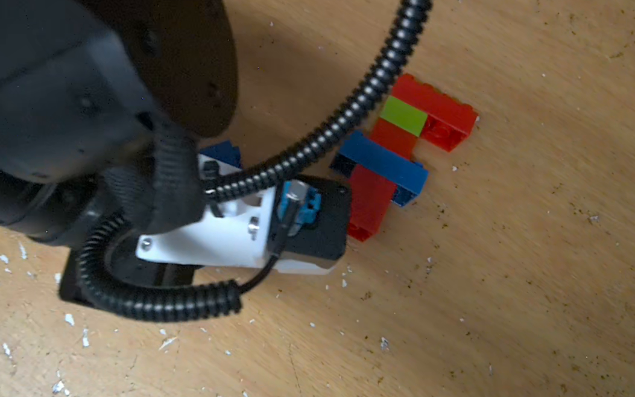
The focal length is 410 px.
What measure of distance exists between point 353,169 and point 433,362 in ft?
0.450

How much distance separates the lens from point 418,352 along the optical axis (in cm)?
30.0

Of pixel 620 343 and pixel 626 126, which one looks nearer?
pixel 620 343

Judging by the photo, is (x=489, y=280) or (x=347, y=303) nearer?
(x=347, y=303)

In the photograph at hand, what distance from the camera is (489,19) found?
0.386 m

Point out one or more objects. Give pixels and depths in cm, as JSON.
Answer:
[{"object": "blue crossbar", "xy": [382, 166], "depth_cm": 29.6}, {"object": "lime green brick", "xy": [403, 115], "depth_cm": 31.1}, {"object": "wooden table", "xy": [568, 347], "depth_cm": 32.1}]

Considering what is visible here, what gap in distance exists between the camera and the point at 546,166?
1.169 ft

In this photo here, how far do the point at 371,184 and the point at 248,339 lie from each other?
132 mm

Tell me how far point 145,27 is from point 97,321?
248 mm

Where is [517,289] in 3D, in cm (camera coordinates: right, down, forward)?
(14.0, 6.2, 32.5)

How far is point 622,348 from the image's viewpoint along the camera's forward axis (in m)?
0.328

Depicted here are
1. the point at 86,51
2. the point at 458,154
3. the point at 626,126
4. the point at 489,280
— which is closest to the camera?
the point at 86,51

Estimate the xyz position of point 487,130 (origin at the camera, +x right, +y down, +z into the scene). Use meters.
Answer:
(0.131, -0.050, 0.355)

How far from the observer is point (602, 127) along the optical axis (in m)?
0.375

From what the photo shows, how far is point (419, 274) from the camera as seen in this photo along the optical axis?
1.031 feet

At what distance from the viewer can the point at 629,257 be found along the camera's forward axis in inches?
13.70

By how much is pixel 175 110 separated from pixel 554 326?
0.325 meters

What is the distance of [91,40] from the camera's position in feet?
0.229
